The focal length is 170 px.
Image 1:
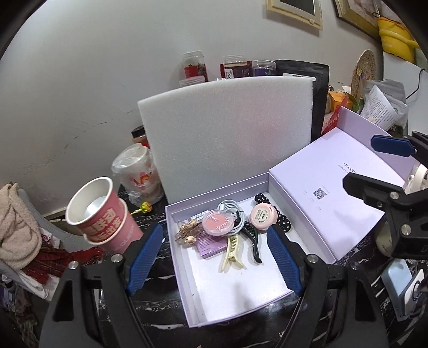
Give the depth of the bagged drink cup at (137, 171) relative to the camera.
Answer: Looks like 33 centimeters.
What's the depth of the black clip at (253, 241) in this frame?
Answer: Maybe 26 centimeters.
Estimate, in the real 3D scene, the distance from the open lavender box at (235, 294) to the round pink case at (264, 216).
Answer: Around 14 centimeters, point to point.
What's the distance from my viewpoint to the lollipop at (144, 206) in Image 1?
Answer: Around 36 centimeters.
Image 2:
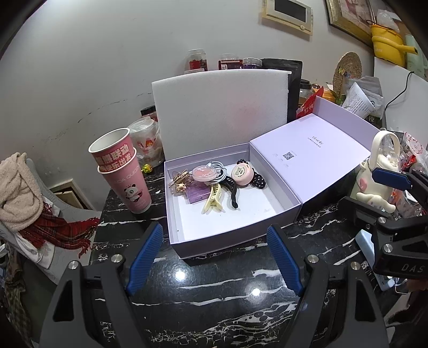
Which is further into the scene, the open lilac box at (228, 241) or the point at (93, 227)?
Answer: The point at (93, 227) is deeper.
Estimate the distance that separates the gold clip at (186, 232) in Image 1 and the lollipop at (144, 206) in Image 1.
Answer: Close to 15 centimeters.
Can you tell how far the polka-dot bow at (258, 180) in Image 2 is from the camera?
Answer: The camera is 35 centimeters from the polka-dot bow at (258, 180) in Image 2.
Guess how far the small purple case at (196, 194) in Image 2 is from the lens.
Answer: Somewhere near 34 centimeters.
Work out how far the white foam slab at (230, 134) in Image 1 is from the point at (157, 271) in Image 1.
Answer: Approximately 29 centimeters.
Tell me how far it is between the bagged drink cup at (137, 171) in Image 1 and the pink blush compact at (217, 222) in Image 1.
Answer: Estimated: 20 centimeters.
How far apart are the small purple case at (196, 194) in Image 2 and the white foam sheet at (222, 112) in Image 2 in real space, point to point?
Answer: Best guess: 21 centimeters.
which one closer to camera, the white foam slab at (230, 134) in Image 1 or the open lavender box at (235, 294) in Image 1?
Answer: The open lavender box, it seems.
